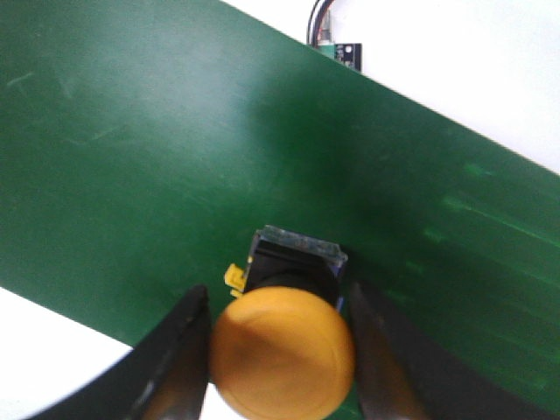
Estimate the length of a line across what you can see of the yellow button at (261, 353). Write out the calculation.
Actual span ~ 3.5 cm
Endpoints: (210, 353), (353, 353)
Span in pixels = 353 - 210 = 143 px
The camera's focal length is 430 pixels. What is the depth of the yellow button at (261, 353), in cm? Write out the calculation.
Distance = focal length * actual span / span in pixels = 430 * 3.5 / 143 = 10.5 cm
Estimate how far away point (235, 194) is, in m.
0.177
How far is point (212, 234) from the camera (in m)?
0.181
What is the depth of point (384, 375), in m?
0.083
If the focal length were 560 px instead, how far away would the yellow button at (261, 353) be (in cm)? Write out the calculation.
Distance = focal length * actual span / span in pixels = 560 * 3.5 / 143 = 13.7 cm
